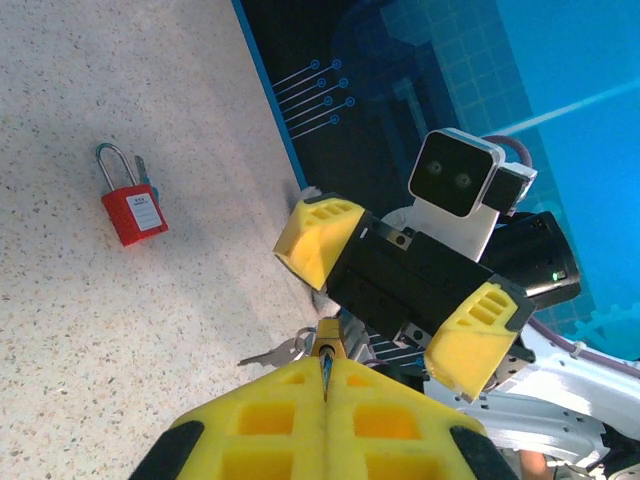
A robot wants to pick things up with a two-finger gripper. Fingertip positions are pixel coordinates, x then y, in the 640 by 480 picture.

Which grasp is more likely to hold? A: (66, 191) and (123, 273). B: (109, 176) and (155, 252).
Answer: B

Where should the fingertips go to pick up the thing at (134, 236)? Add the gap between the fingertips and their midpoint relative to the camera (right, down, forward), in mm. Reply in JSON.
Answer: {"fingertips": [[115, 180], [147, 251]], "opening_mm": 67, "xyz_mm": [-163, -20, 336]}

